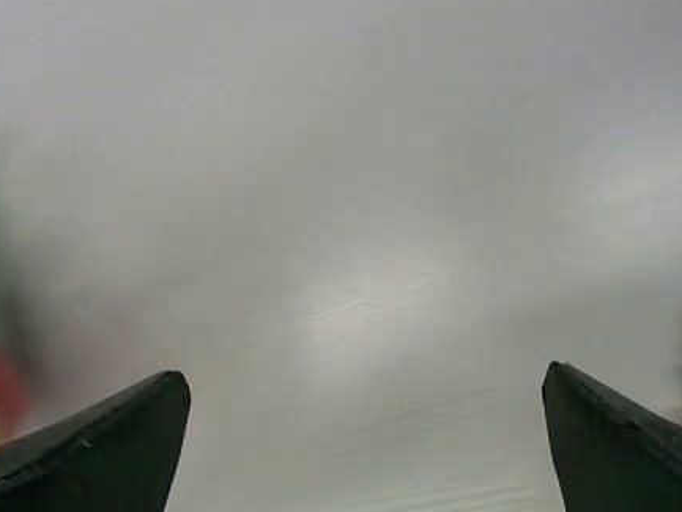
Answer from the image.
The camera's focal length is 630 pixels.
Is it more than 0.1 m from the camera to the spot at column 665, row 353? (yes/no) Yes.
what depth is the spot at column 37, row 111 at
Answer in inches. It's roughly 17.6 in from the lens.
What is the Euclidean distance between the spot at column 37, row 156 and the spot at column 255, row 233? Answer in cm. Somewhere around 18.1 cm.
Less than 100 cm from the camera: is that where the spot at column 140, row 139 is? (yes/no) Yes.
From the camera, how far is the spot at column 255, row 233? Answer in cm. About 37.7 cm.
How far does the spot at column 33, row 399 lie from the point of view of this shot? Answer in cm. Around 44.6 cm.
